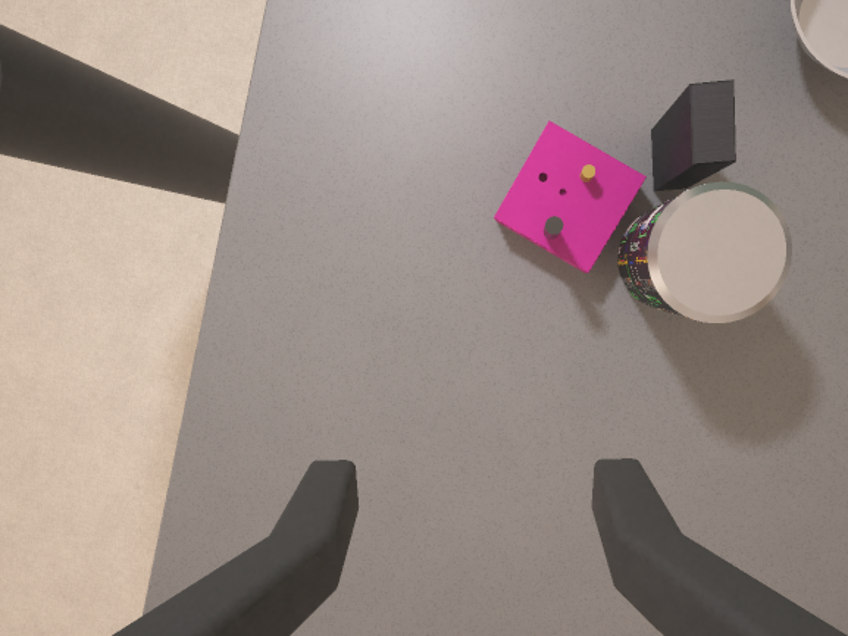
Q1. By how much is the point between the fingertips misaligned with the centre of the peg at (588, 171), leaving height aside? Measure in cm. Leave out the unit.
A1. 10.5

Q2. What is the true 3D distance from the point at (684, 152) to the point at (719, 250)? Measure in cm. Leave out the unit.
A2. 6.0

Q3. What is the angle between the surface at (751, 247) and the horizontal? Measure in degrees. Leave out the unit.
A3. 0

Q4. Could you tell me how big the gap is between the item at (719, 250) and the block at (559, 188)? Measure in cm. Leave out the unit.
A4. 0.8

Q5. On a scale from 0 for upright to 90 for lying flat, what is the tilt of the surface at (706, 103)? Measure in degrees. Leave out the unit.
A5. 90

